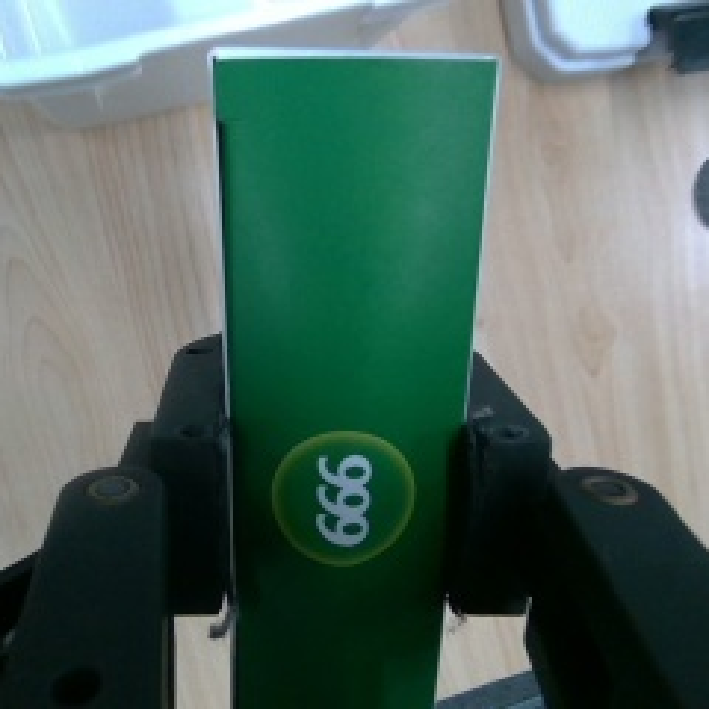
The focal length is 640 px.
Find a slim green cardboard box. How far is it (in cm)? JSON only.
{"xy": [355, 131], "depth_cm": 7.1}
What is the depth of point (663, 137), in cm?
34.6
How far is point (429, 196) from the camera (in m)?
0.073
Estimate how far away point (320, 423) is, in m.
0.081
